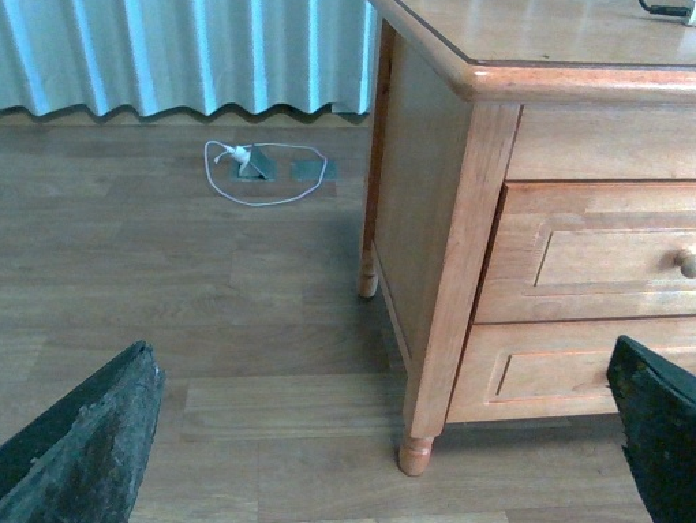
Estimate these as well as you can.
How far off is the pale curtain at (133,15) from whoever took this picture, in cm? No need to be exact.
It's about 136 centimetres away.
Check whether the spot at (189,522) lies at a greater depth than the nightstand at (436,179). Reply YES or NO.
YES.
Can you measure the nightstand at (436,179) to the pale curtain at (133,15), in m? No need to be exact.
Roughly 1.20 metres.
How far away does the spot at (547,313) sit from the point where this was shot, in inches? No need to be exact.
Around 21 inches.
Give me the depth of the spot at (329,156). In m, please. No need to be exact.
About 1.47 metres.
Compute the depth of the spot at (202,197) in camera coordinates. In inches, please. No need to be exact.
Roughly 49 inches from the viewpoint.
